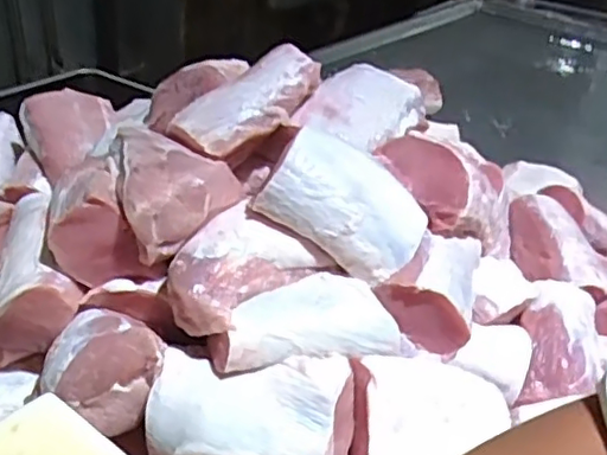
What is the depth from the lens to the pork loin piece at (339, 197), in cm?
70.3
